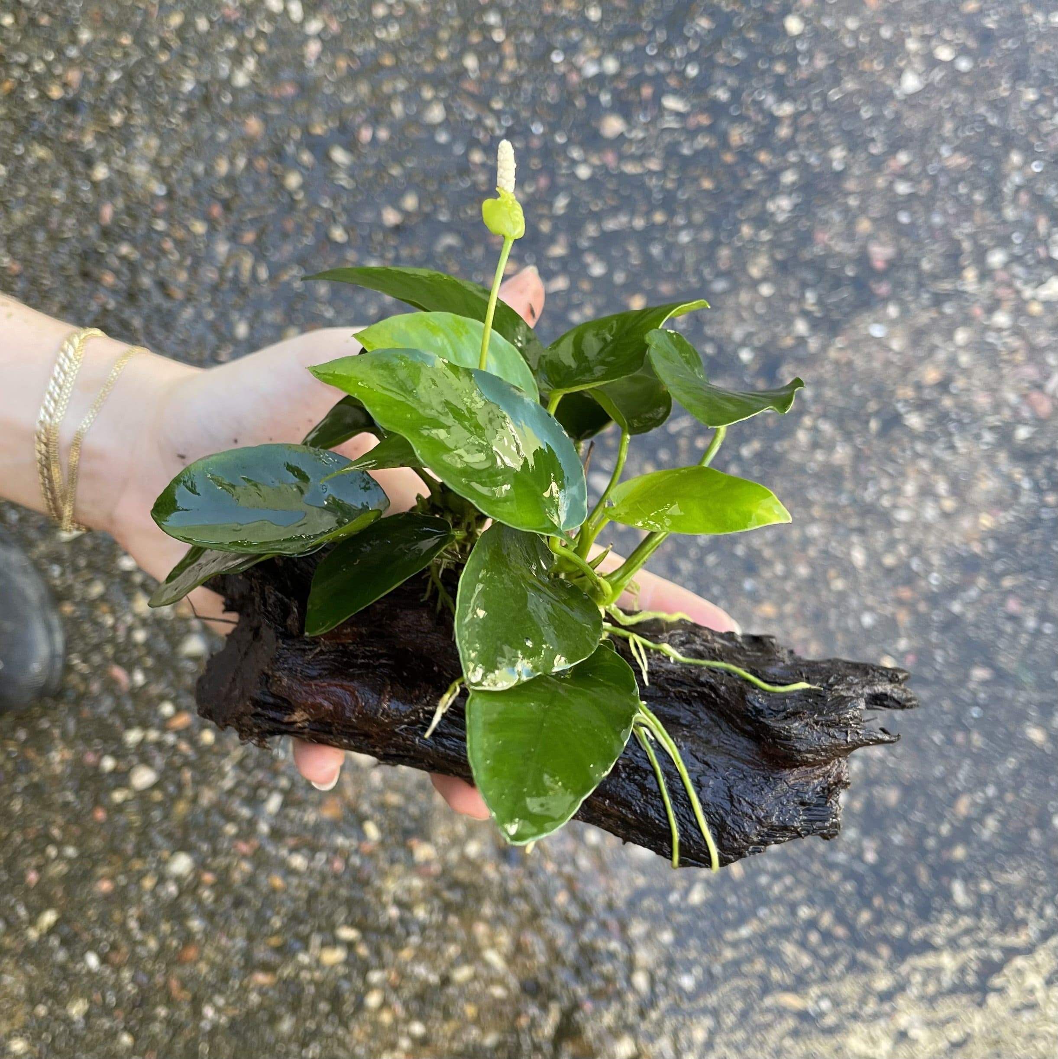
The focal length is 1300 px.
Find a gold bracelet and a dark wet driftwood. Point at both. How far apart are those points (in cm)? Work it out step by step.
Gold bracelet: pixel (53, 422), depth ≈ 44.6 cm
Dark wet driftwood: pixel (700, 713), depth ≈ 37.4 cm
Offset across the image ≈ 23.0 cm
Depth offset = 44.6 - 37.4 = 7.2 cm
Total distance = √(offset across the image² + depth offset²) = √(23.0² + 7.2²) = 24.1 cm
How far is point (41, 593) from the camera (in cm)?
53.4
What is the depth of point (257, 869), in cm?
52.7
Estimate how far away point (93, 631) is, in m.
0.543
